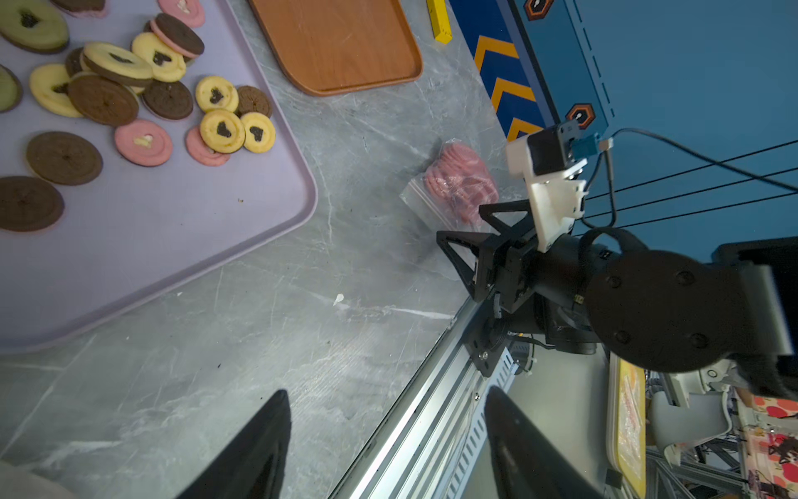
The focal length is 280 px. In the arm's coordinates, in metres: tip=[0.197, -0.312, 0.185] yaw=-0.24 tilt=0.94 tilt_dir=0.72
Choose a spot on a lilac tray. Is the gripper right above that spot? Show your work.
Lilac tray: pixel (151, 226)
Where the gripper would land: (259, 357)
Offset right in the image ≈ -0.081 m
Offset up in the image ≈ 0.086 m
Image right, in the arm's axes = (cos(yaw), sin(yaw)) = (cos(-0.24), sin(-0.24)) = (0.971, -0.238)
Image up, in the arm's axes = (-sin(yaw), cos(yaw)) = (0.238, 0.971)
Move = offset right × image right + offset up × image up = -0.081 × (0.971, -0.238) + 0.086 × (0.238, 0.971) = (-0.058, 0.103) m
New position = tip + move = (0.197, -0.312) + (-0.058, 0.103) = (0.139, -0.209) m
Length of the move = √((-0.058)² + 0.103²) = 0.118 m
Lined up (within 0.02 m)? 0.118 ≥ 0.02, so no
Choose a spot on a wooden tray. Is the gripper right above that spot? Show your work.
Wooden tray: pixel (345, 45)
Where the gripper would land: (259, 357)
Offset right in the image ≈ 0.057 m
Offset up in the image ≈ 0.320 m
Image right, in the arm's axes = (cos(yaw), sin(yaw)) = (cos(-0.24), sin(-0.24)) = (0.971, -0.238)
Image up, in the arm's axes = (-sin(yaw), cos(yaw)) = (0.238, 0.971)
Move = offset right × image right + offset up × image up = 0.057 × (0.971, -0.238) + 0.320 × (0.238, 0.971) = (0.132, 0.297) m
New position = tip + move = (0.197, -0.312) + (0.132, 0.297) = (0.329, -0.015) m
Length of the move = √(0.132² + 0.297²) = 0.325 m
Lined up (within 0.02 m)? 0.325 ≥ 0.02, so no
